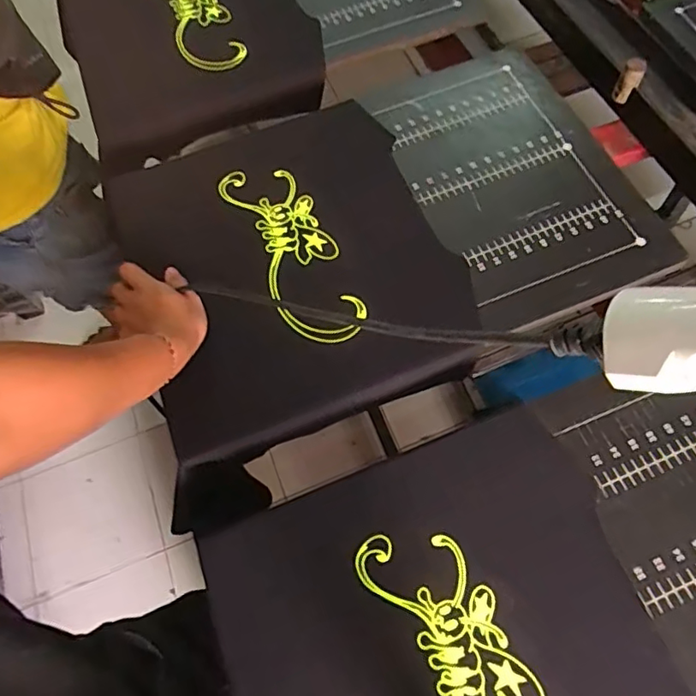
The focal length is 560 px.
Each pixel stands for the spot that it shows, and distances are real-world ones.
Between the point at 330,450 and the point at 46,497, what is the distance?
1.22m

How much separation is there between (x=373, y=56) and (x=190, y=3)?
0.33 metres

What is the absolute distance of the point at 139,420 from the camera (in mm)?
1524

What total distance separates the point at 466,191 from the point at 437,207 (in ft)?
0.14

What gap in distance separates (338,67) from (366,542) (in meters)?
0.69

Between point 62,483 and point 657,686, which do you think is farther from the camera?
point 62,483

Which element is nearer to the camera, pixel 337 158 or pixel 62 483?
pixel 337 158

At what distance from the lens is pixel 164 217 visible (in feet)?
2.51

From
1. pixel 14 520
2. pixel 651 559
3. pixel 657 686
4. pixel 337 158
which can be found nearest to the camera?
pixel 657 686

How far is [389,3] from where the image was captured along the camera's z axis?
848mm

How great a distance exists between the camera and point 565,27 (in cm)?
77.1

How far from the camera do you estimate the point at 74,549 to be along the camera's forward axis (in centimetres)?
148.8

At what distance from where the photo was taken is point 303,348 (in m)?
0.62

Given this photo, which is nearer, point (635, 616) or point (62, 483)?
point (635, 616)

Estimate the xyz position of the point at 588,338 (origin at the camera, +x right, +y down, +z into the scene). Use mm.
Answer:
(105, -4, 239)

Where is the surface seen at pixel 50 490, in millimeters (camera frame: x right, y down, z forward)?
(-799, 382, 1544)

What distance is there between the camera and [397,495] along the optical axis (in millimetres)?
533

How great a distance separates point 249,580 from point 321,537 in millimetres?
72

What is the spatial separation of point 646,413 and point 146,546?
1311 millimetres

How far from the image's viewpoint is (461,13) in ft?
2.74

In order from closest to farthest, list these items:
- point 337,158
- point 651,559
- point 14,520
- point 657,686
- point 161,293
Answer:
point 657,686
point 651,559
point 161,293
point 337,158
point 14,520

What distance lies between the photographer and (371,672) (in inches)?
18.60

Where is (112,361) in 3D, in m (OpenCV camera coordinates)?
(-0.190, 0.011, 0.457)
